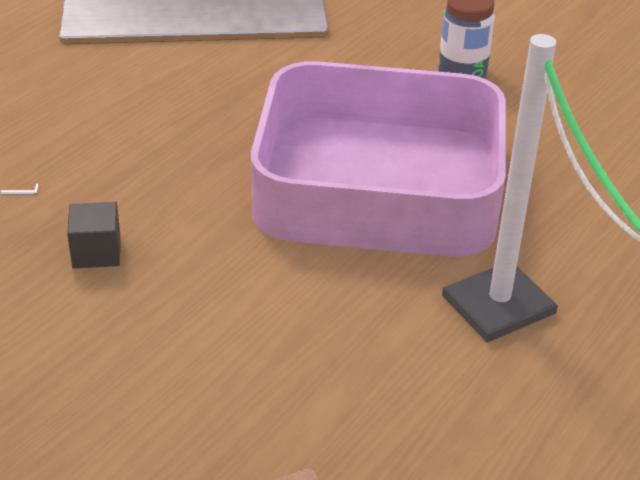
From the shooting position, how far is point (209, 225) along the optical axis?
123.7 cm

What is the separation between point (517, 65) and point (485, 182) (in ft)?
0.841

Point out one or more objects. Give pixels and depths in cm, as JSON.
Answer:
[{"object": "jar", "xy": [467, 37], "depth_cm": 140.5}, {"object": "block", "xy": [94, 235], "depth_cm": 115.4}]

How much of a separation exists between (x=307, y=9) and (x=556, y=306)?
61.1 centimetres

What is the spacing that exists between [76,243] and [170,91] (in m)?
0.330

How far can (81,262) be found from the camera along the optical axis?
1175 mm

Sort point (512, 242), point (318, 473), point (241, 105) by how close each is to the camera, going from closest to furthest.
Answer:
1. point (318, 473)
2. point (512, 242)
3. point (241, 105)

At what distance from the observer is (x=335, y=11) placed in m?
1.584

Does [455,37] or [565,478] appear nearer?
[565,478]

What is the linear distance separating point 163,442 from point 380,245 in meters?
0.324

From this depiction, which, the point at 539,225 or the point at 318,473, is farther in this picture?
the point at 539,225

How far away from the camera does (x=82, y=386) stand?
1.061 metres

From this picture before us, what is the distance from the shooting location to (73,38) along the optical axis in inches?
58.91

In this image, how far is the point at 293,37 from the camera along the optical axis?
1525mm

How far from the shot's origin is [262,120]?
1254 millimetres

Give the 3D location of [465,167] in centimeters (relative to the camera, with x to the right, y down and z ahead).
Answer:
(16.2, -8.1, 132.0)

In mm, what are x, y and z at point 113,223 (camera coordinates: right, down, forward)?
(-202, -16, 1162)

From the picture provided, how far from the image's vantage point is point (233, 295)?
1157mm
